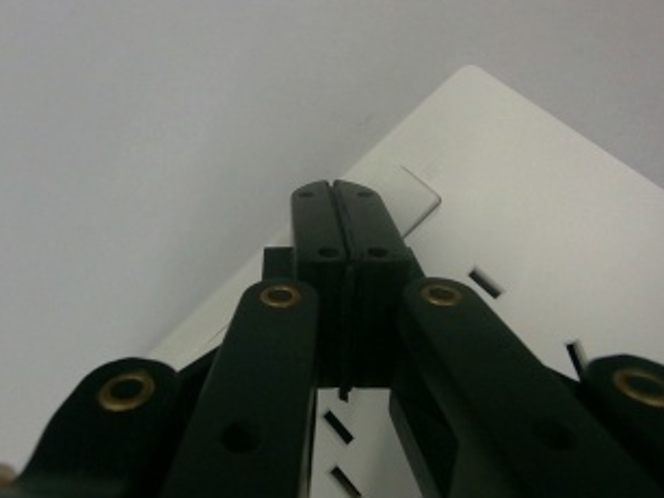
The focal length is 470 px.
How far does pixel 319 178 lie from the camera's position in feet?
0.486

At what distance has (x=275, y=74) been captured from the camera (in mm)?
163

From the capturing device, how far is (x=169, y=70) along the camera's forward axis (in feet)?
0.559

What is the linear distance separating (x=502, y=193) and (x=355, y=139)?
2.17 inches

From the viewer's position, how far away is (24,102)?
0.176 m

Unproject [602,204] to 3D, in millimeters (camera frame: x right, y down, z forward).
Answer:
(60, -10, 108)

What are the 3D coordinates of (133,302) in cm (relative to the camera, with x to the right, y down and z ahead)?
(-6.3, 1.7, 14.4)

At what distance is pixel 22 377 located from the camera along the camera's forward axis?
5.58 inches

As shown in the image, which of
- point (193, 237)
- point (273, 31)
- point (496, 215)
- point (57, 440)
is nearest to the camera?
point (57, 440)

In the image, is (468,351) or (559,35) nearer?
(468,351)

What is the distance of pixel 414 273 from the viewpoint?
0.275 feet

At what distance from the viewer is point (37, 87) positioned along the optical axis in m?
0.178

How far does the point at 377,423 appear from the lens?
0.095m

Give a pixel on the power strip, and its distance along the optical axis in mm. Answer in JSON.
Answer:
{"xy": [552, 234], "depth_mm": 107}

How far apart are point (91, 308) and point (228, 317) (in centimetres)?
5.8

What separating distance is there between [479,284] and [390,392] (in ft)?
0.110

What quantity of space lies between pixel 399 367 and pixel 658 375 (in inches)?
1.45

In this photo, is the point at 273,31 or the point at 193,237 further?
the point at 273,31
